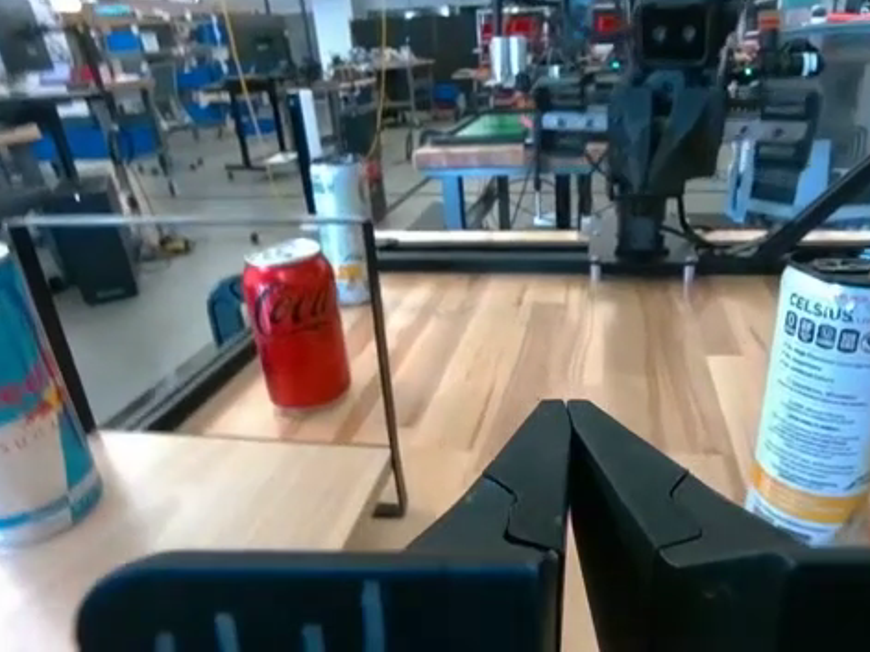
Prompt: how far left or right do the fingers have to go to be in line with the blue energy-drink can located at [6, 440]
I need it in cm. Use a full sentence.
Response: Lining my fingers up with the blue energy-drink can located at [6, 440] takes a sideways move of 23.7 cm to the left.

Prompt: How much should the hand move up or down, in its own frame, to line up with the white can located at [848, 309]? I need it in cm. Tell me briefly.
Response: It's 2.4 cm down.

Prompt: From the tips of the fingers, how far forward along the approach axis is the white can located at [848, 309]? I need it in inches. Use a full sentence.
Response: The forward offset of the white can located at [848, 309] from the gripper's fingertips along the gripper's pointing direction is 5.6 in.

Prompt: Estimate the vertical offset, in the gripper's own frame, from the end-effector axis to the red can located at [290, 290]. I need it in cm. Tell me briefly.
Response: It's 6.7 cm down in the gripper's frame.

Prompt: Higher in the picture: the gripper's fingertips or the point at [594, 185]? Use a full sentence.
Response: In the picture, the point at [594, 185] appears higher than the gripper's fingertips.

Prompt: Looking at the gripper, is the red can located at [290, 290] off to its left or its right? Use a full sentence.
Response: The red can located at [290, 290] is positioned to the gripper's left.

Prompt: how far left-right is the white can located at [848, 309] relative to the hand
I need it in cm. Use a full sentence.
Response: Measured sideways from the fingers, the position of the white can located at [848, 309] is 13.0 cm to the right.

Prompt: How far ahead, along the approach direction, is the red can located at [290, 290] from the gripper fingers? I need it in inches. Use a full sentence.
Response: The along-axis distance from the fingertips to the red can located at [290, 290] works out to 12.3 in.

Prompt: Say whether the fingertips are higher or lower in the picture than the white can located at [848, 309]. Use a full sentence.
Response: In the picture, the fingertips appear lower than the white can located at [848, 309].

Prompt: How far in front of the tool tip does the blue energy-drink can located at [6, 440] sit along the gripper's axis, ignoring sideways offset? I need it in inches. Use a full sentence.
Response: The forward offset of the blue energy-drink can located at [6, 440] from the gripper's fingertips along the gripper's pointing direction is 5.2 in.

